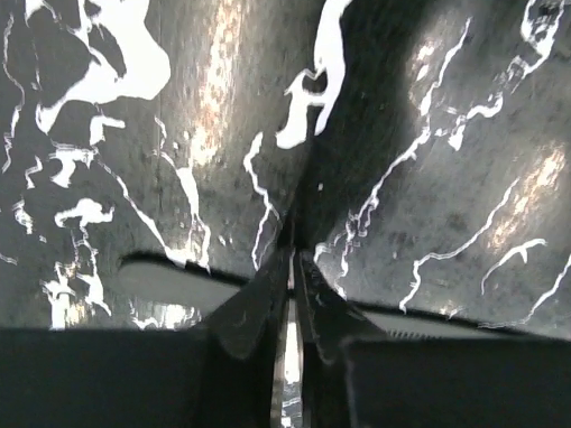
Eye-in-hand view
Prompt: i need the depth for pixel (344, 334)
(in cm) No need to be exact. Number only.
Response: 8

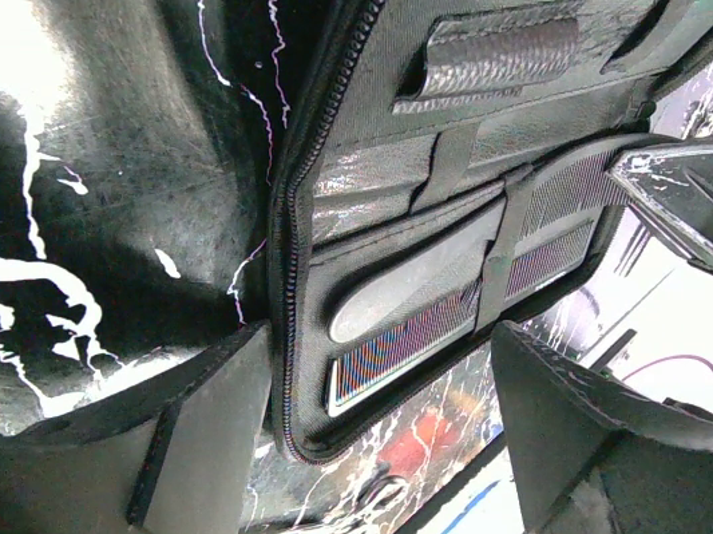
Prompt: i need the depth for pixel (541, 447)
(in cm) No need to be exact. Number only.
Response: 10

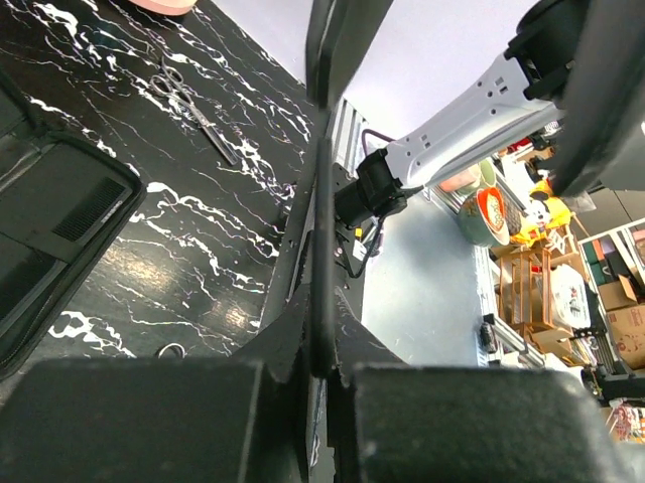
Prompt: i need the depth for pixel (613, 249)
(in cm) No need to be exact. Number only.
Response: 326

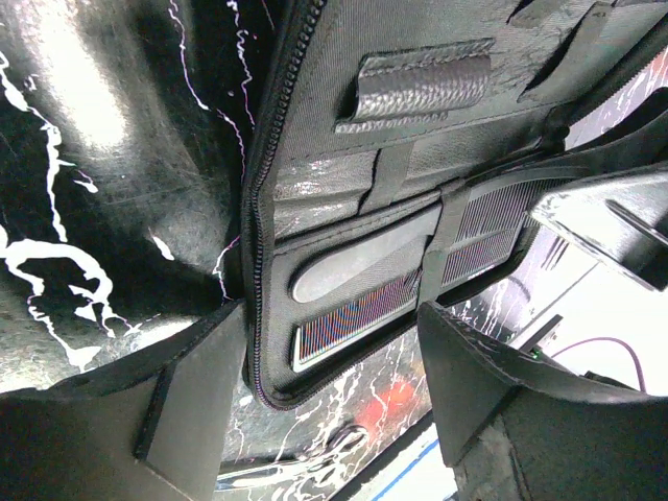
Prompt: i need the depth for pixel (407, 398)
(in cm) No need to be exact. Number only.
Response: 34

